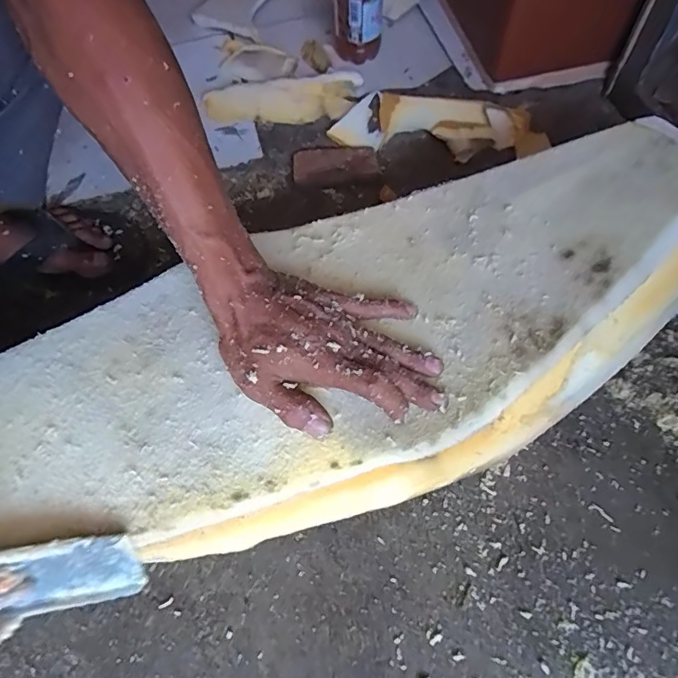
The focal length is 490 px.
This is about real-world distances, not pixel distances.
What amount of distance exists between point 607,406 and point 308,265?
322mm

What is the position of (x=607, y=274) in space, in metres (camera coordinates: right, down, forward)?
(0.213, -0.050, 0.394)

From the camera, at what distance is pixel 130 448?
343 mm

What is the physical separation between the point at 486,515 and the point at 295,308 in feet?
0.845

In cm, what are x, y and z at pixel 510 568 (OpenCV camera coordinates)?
(14.8, 19.9, 41.5)

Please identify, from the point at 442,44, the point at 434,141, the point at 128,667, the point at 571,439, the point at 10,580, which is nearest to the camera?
the point at 10,580

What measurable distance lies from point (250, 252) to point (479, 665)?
373 mm

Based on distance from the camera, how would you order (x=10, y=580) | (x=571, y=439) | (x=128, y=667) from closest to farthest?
(x=10, y=580) < (x=128, y=667) < (x=571, y=439)

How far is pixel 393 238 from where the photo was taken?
1.495 feet

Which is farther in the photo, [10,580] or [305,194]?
[305,194]

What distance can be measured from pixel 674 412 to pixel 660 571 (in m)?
0.151

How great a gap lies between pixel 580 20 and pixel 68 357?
73.7 centimetres

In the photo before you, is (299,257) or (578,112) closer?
(299,257)

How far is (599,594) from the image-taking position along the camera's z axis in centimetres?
40.3

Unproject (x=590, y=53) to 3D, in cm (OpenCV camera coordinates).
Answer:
(33.9, -38.5, 68.6)

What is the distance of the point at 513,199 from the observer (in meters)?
0.443

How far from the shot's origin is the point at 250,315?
34.8cm

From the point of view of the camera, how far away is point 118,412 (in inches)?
14.03

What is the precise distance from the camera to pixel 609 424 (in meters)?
0.473

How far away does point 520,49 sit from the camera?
75.1 centimetres

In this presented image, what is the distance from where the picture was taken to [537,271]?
16.12 inches

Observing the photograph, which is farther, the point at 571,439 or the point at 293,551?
the point at 571,439

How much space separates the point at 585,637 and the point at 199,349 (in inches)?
15.25
